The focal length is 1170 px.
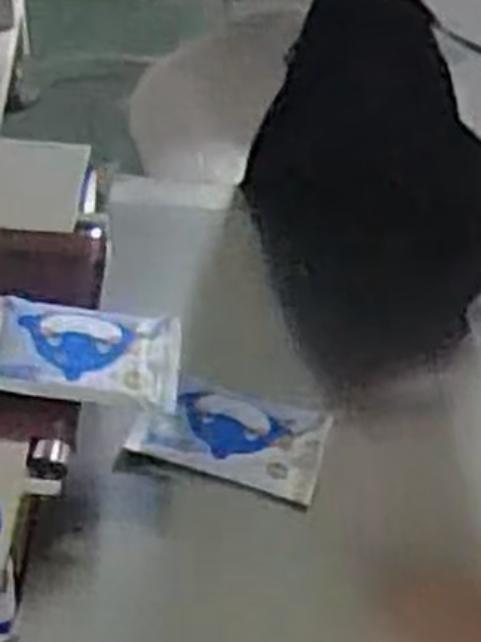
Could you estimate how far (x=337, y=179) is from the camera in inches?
38.74

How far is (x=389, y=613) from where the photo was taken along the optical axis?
1.248 metres

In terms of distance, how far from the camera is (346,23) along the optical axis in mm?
938

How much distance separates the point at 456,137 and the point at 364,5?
0.404 feet

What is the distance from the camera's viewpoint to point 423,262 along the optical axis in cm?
102.0

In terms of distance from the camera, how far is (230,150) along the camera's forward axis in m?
1.269

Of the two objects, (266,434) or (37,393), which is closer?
(37,393)

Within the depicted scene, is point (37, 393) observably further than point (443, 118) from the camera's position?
No

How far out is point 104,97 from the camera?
6.937 feet

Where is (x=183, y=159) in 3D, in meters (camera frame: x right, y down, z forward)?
(-0.063, -0.176, 1.289)

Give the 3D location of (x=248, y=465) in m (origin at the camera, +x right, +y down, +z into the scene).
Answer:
(0.005, 0.107, 0.872)

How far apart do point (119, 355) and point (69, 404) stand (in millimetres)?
51

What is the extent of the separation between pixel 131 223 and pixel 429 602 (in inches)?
20.37

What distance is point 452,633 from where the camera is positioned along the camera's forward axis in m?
1.246

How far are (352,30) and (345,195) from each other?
0.449ft

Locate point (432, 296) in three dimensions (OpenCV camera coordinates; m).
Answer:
(0.163, -0.021, 1.038)

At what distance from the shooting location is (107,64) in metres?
2.112

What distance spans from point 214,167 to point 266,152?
27.2 centimetres

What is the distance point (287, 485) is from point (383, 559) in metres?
0.398

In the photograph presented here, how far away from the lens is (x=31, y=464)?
0.781 m
